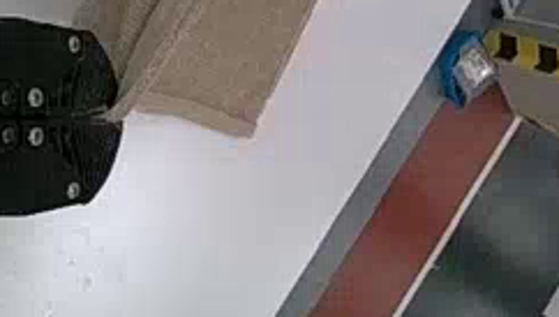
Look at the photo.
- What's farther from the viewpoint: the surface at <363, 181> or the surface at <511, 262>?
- The surface at <511, 262>
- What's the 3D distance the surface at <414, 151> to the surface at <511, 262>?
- 7.5ft
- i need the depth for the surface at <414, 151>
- 7.7ft
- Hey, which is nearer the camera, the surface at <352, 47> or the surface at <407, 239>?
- The surface at <352, 47>
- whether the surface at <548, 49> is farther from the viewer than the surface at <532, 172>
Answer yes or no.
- No
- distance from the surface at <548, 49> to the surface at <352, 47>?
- 6.5ft
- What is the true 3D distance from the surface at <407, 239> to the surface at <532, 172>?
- 4.7ft
